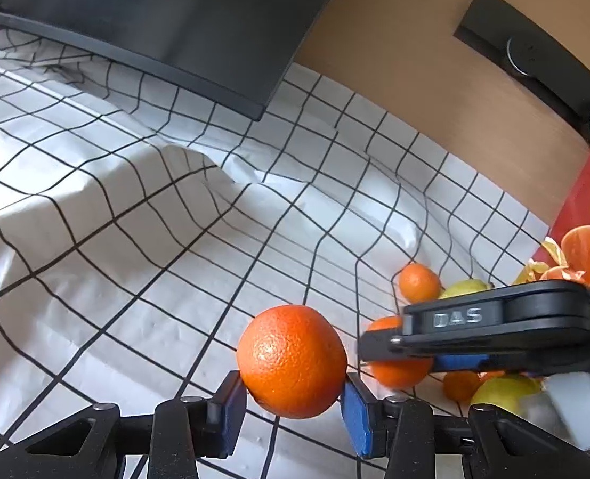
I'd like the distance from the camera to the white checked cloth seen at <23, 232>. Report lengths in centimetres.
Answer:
Somewhere near 17.2 cm.
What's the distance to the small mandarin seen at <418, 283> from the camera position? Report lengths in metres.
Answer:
Roughly 0.397 m.
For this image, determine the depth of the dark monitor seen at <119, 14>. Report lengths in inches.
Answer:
The depth is 13.4 in.
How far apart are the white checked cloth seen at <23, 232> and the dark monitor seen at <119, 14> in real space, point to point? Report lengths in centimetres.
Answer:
I get 29.2 cm.
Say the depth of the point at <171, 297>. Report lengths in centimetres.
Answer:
22.4 cm.
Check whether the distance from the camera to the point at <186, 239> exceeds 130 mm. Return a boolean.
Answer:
True
